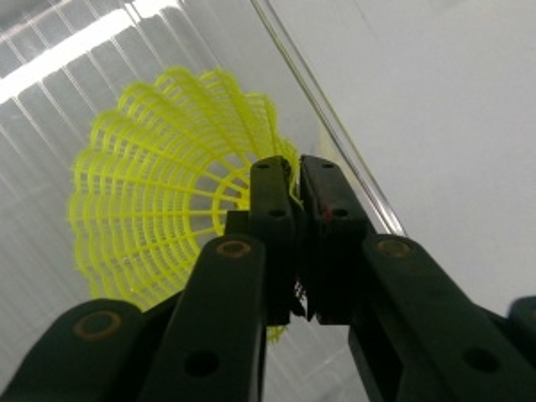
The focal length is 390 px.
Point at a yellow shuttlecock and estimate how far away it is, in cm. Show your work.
Pixel: (183, 138)
Edge pixels: (79, 266), (244, 93)
Size in pixels = √((244 − 79)² + (266 − 93)²) = 239 px
Physical size ≈ 9.3 cm
Depth = focal length × physical size ÷ size in pixels = 390 × 9.3 ÷ 239 = 15.2 cm
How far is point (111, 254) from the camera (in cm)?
15.0
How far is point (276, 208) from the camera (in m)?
0.092
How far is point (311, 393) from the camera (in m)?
0.177
